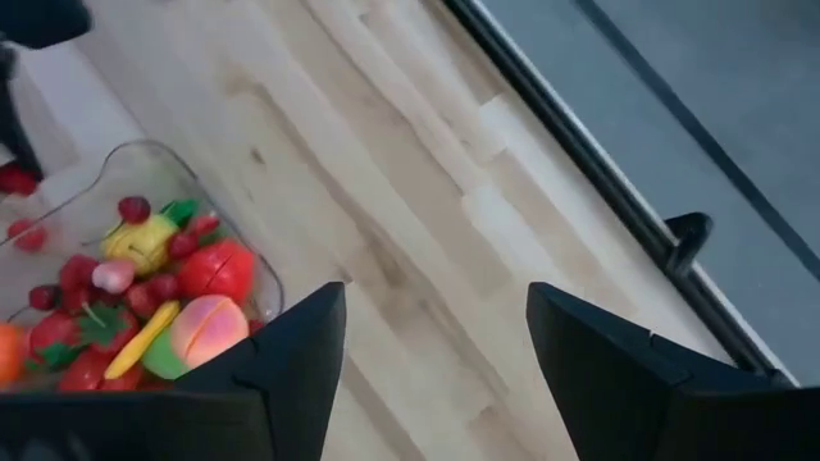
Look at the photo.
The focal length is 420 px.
You're trying to reach the red cherry at (183, 242). Move left or right?
A: left
B: right
-> A
Along the approach vector, what's the offset from the TCP to the red cherry at (183, 242)?
A: 22 centimetres
B: 11 centimetres
-> A
Tell me whether the jaws would still fall short of the red berry at (132, 206) once pushed 40 centimetres along their axis.
A: No
B: Yes
-> A
